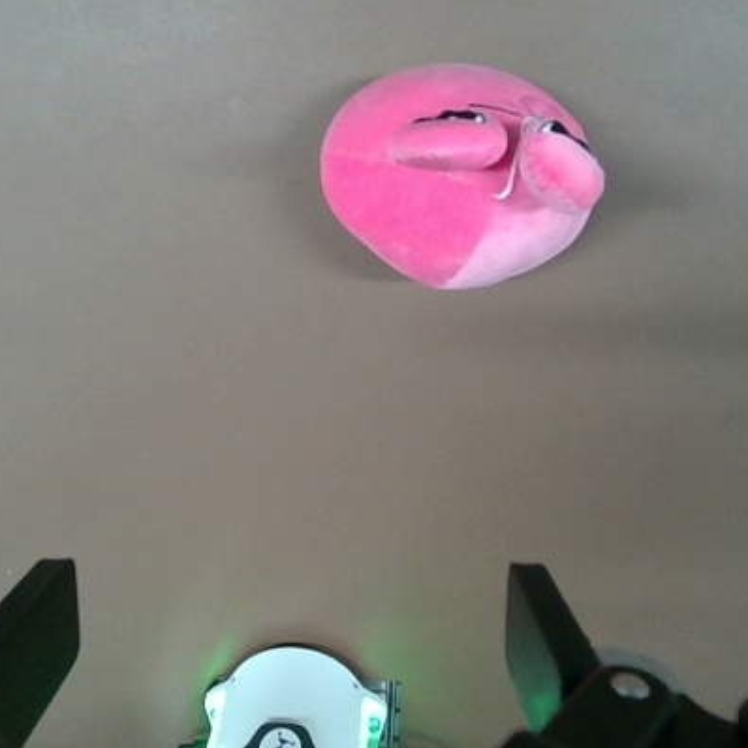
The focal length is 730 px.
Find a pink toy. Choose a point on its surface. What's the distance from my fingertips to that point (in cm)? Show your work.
Where the fingertips would meet: at (292, 610), depth ≈ 16.4 cm
Pink toy: at (455, 168), depth ≈ 38.7 cm
Forward = object depth - fingertip depth = 38.7 - 16.4 = 22.3 cm
Right of the fingertips ≈ 7.3 cm
Down from the fingertips ≈ -15.1 cm
Straight-line distance = sqrt(forward^2 + right^2 + down^2) = sqrt(22.3^2 + 7.3^2 + (-15.1)^2) = 27.9 cm
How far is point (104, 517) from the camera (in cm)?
67.8
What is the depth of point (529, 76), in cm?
53.3
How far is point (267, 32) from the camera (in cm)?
53.8
